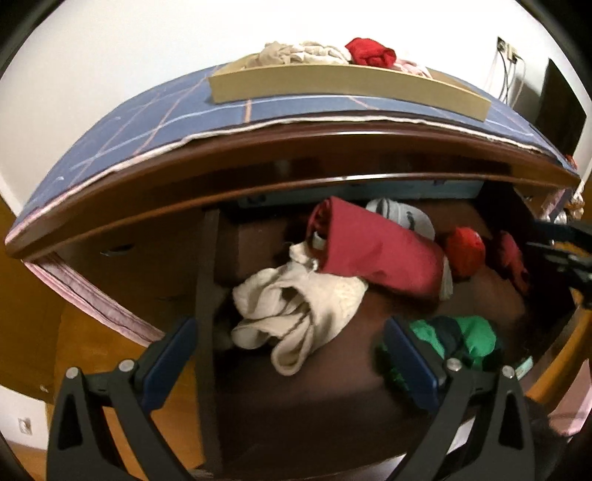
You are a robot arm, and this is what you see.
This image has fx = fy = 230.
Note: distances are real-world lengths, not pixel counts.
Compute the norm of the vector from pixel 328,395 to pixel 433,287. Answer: about 14.6cm
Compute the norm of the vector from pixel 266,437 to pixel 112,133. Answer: about 41.4cm
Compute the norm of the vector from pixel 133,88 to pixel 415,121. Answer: about 82.7cm
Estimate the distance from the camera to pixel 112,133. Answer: about 21.4cm
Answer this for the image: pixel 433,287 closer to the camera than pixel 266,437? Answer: no
